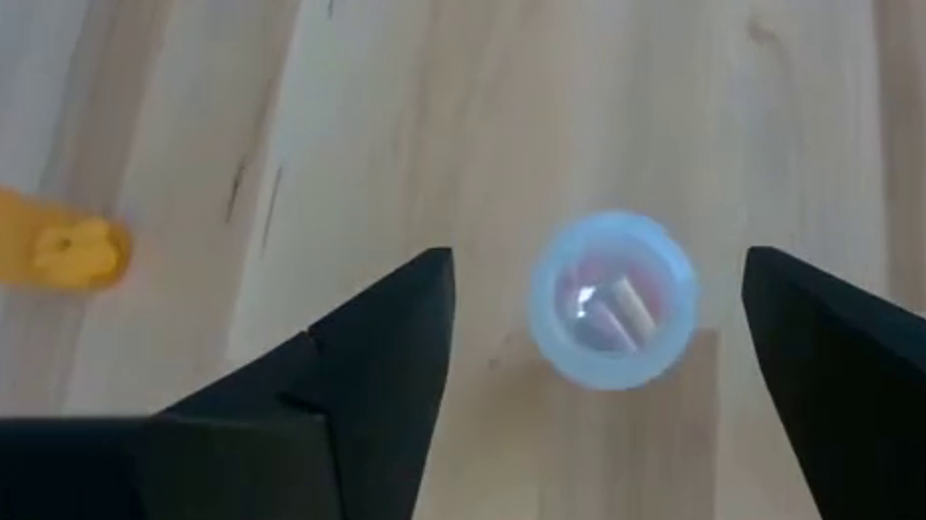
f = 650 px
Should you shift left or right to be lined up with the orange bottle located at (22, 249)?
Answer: left
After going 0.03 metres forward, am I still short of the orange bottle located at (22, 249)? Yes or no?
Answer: Yes.
